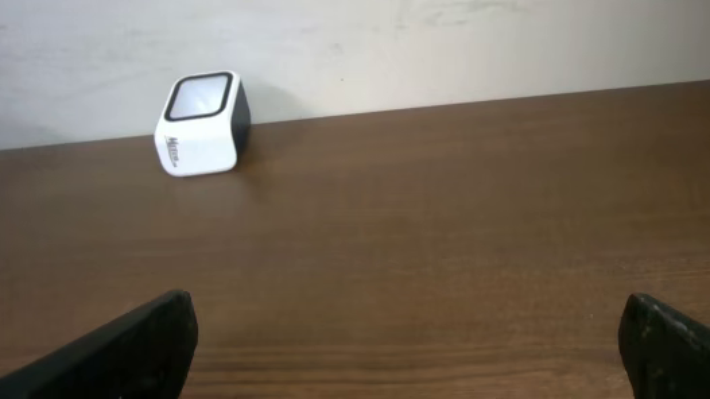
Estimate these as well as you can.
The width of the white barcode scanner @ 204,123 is eleven centimetres.
